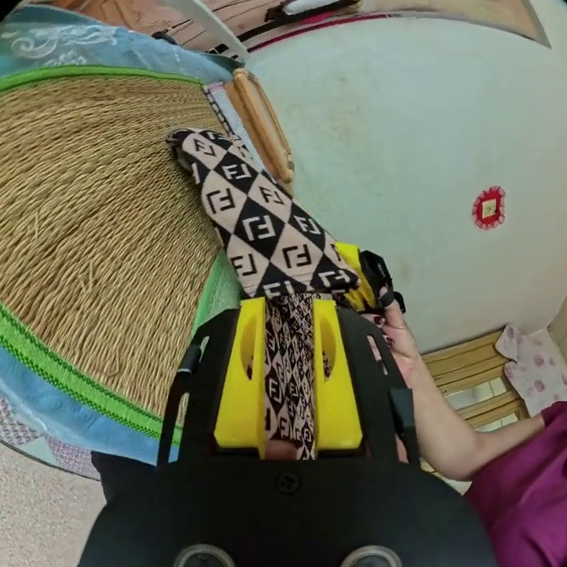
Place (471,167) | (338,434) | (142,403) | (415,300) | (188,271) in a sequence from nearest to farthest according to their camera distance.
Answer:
1. (338,434)
2. (142,403)
3. (188,271)
4. (471,167)
5. (415,300)

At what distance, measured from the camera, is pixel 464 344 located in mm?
1926

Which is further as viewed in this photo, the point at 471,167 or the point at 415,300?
the point at 415,300

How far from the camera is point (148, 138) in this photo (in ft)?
0.743

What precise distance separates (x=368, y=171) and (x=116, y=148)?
113.1 cm

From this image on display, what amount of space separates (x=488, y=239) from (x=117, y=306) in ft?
6.215

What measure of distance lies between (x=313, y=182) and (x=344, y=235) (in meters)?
0.366

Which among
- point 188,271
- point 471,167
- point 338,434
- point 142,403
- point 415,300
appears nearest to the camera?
point 338,434

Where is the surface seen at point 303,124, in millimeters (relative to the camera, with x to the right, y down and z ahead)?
(84, -722, 904)

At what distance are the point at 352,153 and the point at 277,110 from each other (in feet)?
1.310

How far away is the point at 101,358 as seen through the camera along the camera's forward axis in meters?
0.120

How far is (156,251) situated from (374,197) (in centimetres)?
118.3

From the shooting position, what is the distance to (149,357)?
0.531ft

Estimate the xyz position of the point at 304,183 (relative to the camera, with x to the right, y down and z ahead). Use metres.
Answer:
(0.105, -0.508, 1.103)

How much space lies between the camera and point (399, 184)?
3.490 feet

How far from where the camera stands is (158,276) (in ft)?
0.665

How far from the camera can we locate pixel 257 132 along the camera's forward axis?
614mm

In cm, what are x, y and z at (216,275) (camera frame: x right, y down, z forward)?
(-9.1, -1.2, 30.3)

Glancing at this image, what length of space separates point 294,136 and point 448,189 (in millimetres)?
887

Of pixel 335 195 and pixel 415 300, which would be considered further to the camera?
pixel 415 300

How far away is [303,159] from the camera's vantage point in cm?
101.7

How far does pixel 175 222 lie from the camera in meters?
0.252

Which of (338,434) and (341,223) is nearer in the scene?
(338,434)
